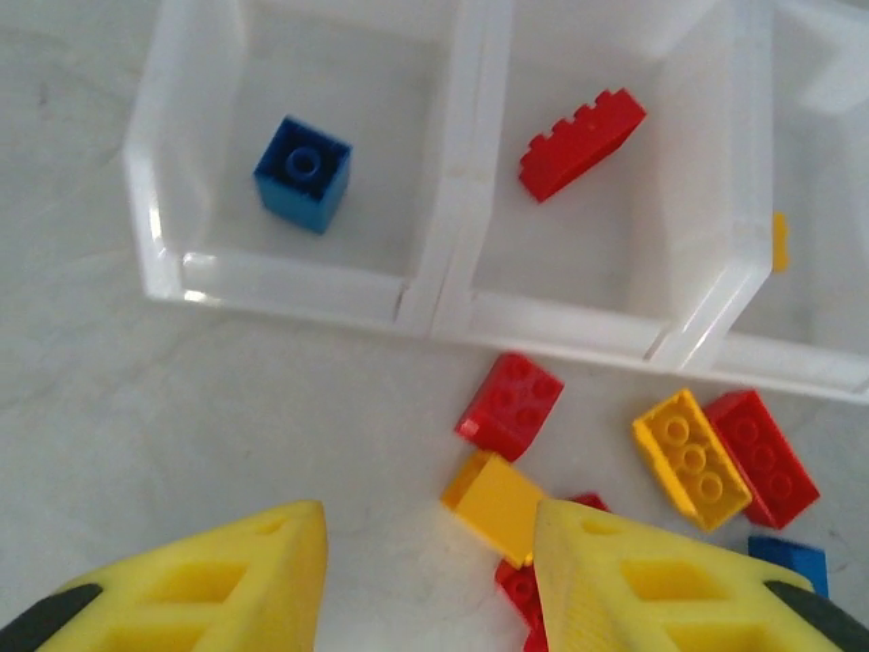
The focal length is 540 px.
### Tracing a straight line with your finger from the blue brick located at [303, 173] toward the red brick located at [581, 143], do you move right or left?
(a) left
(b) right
(b)

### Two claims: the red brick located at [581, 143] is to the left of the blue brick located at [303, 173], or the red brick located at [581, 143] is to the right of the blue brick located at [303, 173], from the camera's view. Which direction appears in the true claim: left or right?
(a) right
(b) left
(a)

